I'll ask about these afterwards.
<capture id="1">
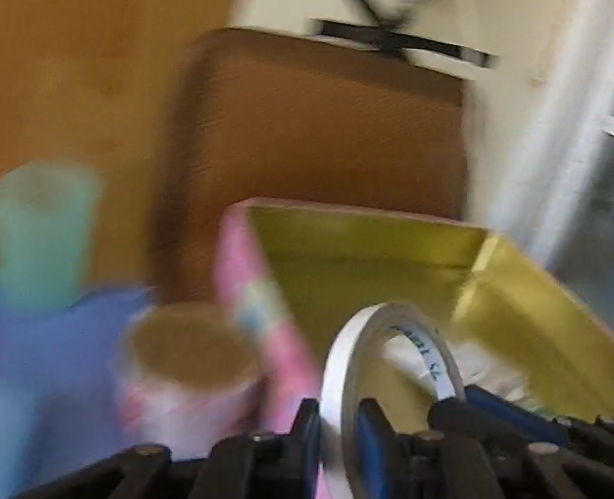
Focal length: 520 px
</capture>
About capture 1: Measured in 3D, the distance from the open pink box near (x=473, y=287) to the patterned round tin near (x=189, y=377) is 37.3 centimeters.
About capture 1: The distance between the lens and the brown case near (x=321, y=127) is 46.7 centimeters.
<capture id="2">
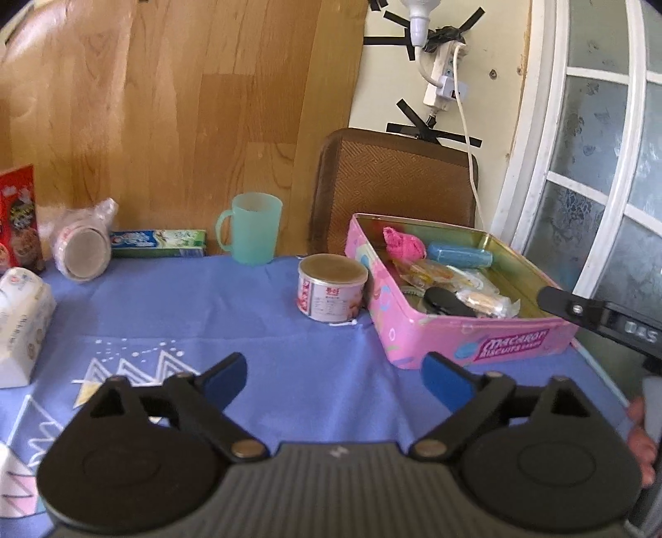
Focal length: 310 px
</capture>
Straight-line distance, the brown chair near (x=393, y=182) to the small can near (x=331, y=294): 30.0 centimeters.
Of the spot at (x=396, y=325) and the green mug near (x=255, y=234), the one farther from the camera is the green mug near (x=255, y=234).
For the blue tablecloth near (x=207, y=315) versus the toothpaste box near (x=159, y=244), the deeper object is the toothpaste box.
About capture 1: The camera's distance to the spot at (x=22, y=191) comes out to 34.8 centimeters.
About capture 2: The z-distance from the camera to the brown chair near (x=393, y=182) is 53.8 centimeters.
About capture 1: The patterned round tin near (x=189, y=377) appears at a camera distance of 27.1 centimeters.
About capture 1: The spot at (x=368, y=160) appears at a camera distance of 50.2 centimeters.
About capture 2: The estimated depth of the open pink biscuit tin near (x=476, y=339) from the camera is 29.1 centimeters.
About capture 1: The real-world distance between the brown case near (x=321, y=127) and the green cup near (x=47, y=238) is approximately 25.7 centimeters.
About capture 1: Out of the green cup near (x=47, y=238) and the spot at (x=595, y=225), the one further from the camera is the spot at (x=595, y=225).
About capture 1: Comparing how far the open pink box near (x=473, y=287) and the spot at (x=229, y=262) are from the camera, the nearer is the spot at (x=229, y=262).
